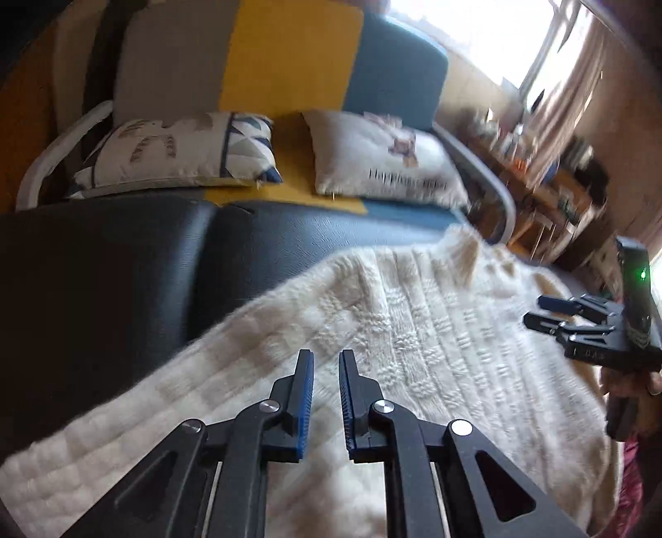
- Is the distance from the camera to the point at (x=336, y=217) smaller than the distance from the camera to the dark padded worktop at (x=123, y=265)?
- Nope
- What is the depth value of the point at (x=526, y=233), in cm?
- Approximately 112.5 centimeters
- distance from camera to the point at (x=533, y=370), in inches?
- Approximately 6.9 inches
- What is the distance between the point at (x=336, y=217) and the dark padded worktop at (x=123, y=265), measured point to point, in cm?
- Approximately 19.0 centimeters
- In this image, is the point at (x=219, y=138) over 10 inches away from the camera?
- Yep
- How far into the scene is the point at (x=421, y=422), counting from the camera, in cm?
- Approximately 7.4 centimeters
